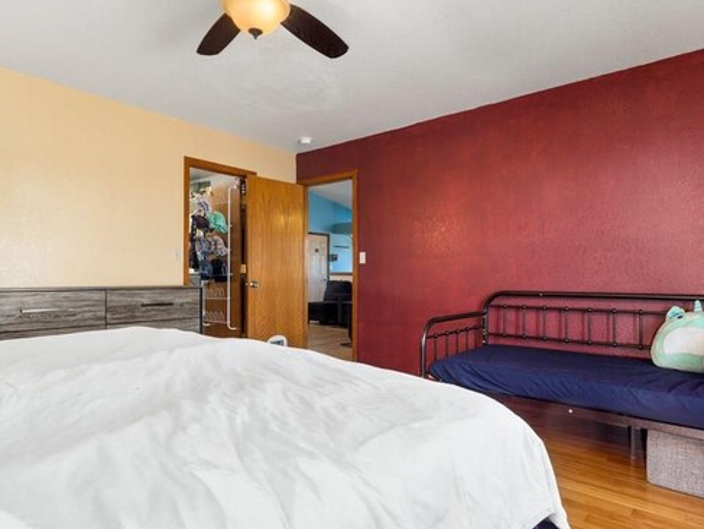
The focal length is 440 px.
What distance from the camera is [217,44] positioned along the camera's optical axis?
2113 millimetres

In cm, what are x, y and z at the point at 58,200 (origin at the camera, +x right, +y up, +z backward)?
(-201, 44, -298)

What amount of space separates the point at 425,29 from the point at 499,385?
197cm

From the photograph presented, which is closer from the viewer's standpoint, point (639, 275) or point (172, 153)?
point (639, 275)

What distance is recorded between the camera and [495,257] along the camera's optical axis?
3.42 metres

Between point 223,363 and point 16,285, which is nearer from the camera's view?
point 223,363

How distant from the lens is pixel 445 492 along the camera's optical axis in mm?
749

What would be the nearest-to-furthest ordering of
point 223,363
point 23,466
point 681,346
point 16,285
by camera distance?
1. point 23,466
2. point 223,363
3. point 681,346
4. point 16,285

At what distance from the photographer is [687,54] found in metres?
2.69

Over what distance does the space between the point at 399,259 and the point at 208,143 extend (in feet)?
6.53

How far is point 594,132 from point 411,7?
1.61 metres

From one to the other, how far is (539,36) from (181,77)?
221 cm

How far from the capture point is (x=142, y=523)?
500 mm

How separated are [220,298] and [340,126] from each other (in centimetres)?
238

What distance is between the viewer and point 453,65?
2811 millimetres

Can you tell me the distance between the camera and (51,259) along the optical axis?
293cm

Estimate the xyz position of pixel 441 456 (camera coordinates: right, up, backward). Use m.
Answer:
(0.16, -0.34, -0.77)

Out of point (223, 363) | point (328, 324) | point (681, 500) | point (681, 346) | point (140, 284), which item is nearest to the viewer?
point (223, 363)

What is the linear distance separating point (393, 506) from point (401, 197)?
11.5 feet

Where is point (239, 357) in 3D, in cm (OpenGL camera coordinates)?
(-36, -30, -138)

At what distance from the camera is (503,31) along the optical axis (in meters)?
2.41

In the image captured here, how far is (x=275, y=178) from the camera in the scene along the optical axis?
4.57m

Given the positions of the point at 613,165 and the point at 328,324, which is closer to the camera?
the point at 613,165
